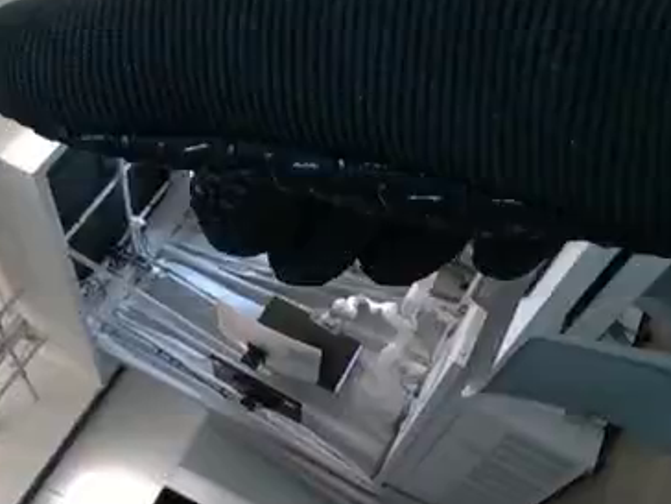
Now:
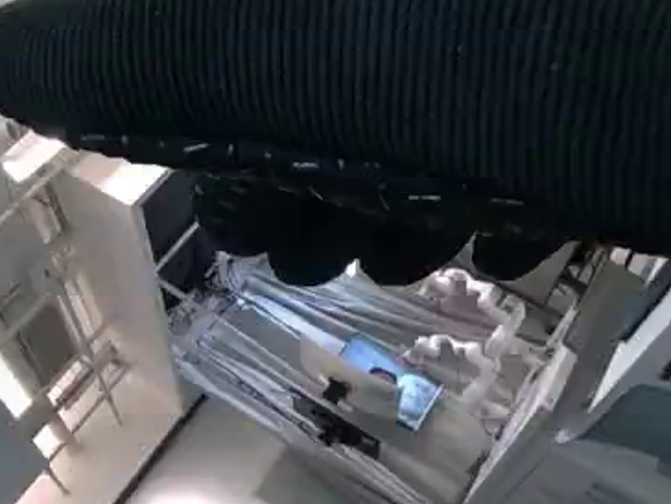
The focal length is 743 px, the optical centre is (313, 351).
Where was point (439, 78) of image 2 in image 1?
on the gripper
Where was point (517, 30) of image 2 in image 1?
on the gripper
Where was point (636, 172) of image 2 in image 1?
on the gripper
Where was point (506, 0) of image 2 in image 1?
on the gripper
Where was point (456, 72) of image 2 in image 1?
on the gripper
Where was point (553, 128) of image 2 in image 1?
on the gripper
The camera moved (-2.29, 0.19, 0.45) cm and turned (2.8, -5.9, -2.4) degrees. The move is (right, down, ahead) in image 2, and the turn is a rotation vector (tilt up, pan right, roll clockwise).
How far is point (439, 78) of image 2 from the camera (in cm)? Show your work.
Match in image 1: it moves with the camera, so can't triangulate
Depth by eye ≈ 6.5 cm
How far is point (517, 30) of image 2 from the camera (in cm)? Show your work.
Match in image 1: it moves with the camera, so can't triangulate
Depth by eye ≈ 6.2 cm
